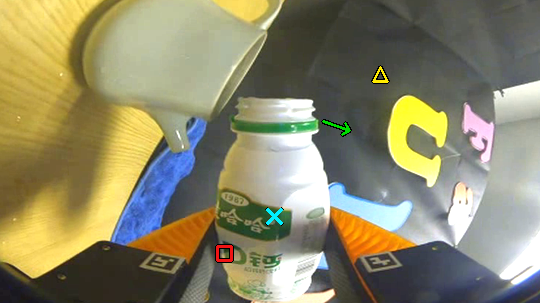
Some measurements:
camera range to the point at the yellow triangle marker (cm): 51.8
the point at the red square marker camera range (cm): 11.7
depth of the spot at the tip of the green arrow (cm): 57.2
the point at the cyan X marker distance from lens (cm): 9.4
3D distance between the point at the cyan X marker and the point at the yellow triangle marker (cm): 58.6
